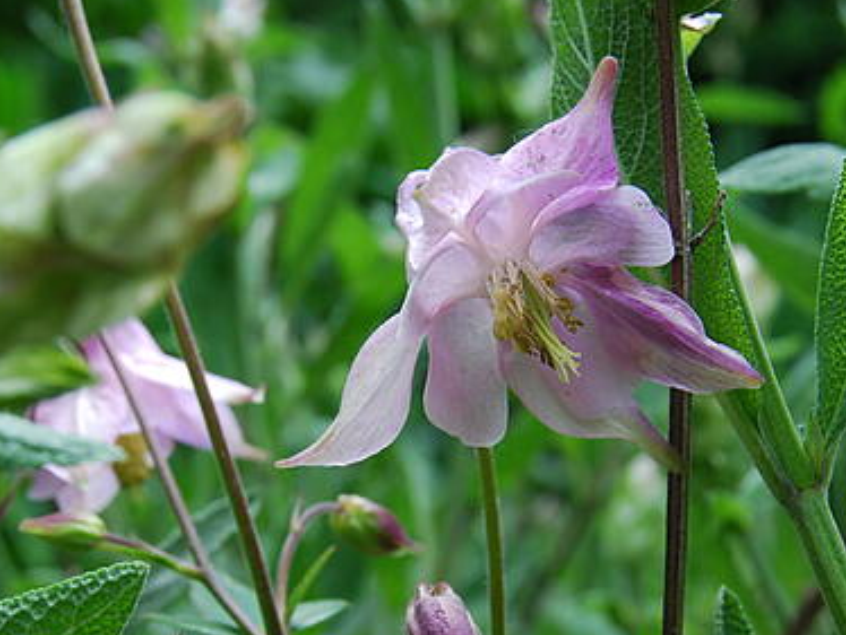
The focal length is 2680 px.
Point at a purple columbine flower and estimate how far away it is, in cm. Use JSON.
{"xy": [530, 297], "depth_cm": 31.6}
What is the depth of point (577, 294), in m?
0.32
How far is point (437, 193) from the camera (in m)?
0.31
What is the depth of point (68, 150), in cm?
22.1
